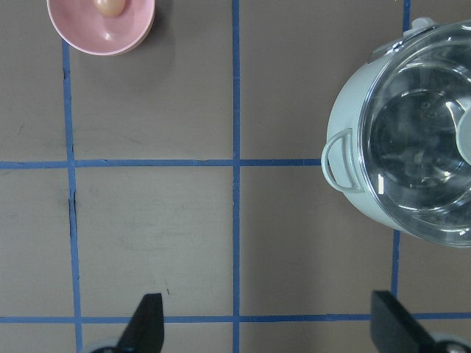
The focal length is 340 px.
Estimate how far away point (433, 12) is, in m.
0.48
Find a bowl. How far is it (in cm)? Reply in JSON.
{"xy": [102, 33], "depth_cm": 47.4}
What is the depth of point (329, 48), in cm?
48.7
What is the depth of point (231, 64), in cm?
48.7
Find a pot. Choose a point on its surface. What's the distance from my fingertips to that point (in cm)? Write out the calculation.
Where the fingertips would meet: at (263, 299), depth ≈ 16.0 cm
Pot: at (346, 118), depth ≈ 40.4 cm
Forward = object depth - fingertip depth = 40.4 - 16.0 = 24.4 cm
Right of the fingertips ≈ 11.6 cm
Down from the fingertips ≈ -12.7 cm
Straight-line distance = sqrt(forward^2 + right^2 + down^2) = sqrt(24.4^2 + 11.6^2 + (-12.7)^2) = 29.9 cm
